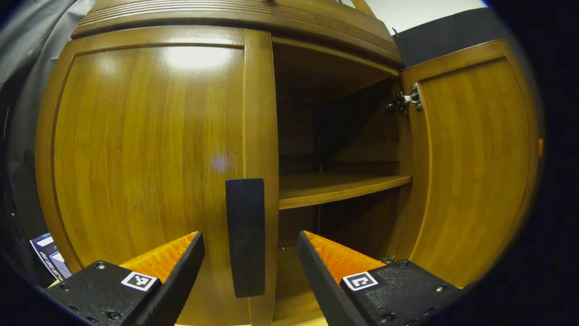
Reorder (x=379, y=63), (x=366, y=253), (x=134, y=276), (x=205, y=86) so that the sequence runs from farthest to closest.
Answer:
(x=366, y=253)
(x=379, y=63)
(x=205, y=86)
(x=134, y=276)

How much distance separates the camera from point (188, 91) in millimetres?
140

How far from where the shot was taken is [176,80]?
13.4 centimetres

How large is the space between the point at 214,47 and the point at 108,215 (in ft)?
0.679

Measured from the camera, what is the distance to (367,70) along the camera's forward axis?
0.892ft

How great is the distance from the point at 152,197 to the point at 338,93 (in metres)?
0.428

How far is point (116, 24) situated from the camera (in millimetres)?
92

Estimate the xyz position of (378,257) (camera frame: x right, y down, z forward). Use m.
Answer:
(0.221, 0.253, 0.379)

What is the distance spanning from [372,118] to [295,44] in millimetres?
255

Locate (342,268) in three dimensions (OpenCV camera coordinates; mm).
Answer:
(34, 69, 95)

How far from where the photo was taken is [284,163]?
1.741ft

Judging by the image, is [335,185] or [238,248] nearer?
[238,248]

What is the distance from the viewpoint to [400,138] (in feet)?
1.042

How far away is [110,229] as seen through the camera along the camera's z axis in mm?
109

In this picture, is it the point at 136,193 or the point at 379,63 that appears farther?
the point at 379,63

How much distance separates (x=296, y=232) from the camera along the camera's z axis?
626 mm

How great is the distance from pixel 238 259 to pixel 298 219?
0.512 metres
